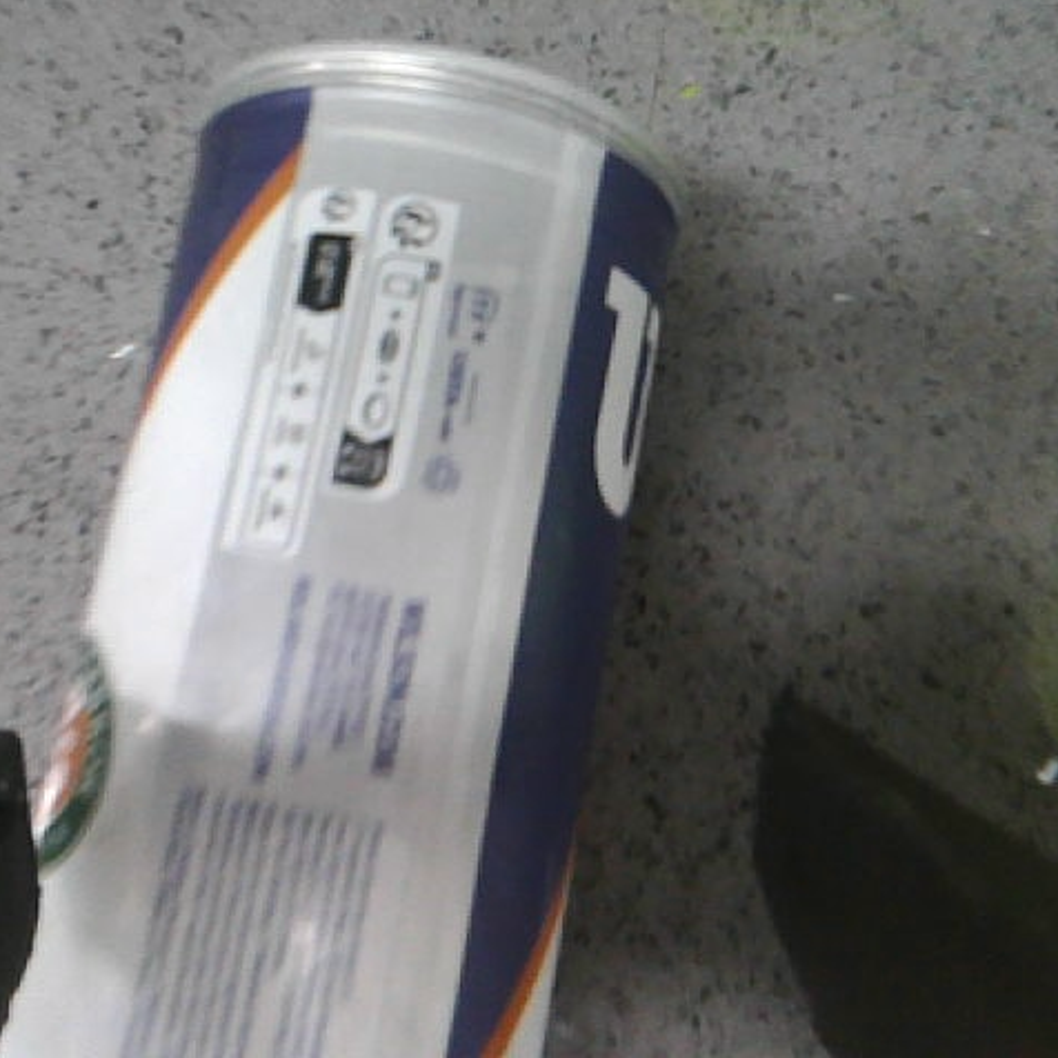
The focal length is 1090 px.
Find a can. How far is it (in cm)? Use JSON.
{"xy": [310, 803], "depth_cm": 12.7}
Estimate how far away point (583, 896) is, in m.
0.187
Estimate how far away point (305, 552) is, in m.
0.132
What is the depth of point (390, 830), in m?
0.127
